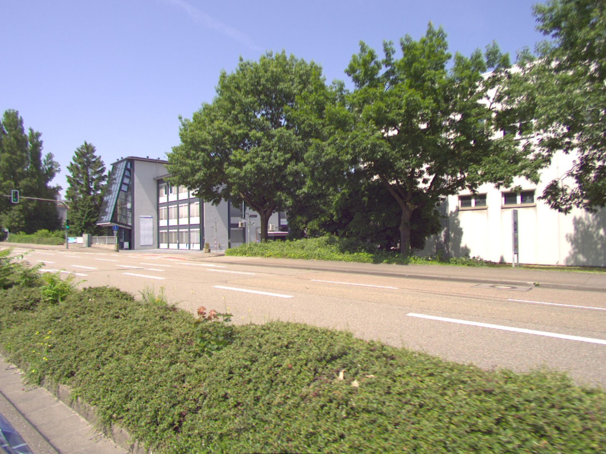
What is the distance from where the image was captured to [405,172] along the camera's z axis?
1998cm

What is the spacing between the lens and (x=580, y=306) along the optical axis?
8242 mm

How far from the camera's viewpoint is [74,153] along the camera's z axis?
212 ft

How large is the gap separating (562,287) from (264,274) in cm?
1002

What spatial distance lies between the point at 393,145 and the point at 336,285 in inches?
368

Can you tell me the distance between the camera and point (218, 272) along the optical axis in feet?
52.1

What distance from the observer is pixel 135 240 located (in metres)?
55.9

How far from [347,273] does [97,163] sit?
6375cm

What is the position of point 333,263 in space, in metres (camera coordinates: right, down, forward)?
(1.55, 1.84, 19.44)

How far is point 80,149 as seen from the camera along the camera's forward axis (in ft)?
217

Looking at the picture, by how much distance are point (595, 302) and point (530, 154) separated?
9359 millimetres

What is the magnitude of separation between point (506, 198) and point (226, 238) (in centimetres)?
3533

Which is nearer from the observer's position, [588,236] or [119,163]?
[588,236]

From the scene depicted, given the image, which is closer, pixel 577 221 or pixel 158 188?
pixel 577 221

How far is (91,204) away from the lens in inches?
2643

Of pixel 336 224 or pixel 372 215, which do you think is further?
pixel 336 224

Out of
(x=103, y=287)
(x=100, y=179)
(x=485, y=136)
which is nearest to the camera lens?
(x=103, y=287)

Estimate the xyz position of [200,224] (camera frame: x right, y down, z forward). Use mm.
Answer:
(-13525, -284, 49139)

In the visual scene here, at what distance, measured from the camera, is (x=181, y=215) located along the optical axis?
5311cm

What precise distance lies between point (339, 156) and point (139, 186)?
46427mm

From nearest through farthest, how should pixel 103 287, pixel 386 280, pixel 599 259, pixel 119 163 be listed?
pixel 103 287, pixel 386 280, pixel 599 259, pixel 119 163

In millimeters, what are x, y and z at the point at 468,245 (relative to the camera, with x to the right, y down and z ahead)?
(12157, 1312, 28380)

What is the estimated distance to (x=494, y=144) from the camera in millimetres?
17030
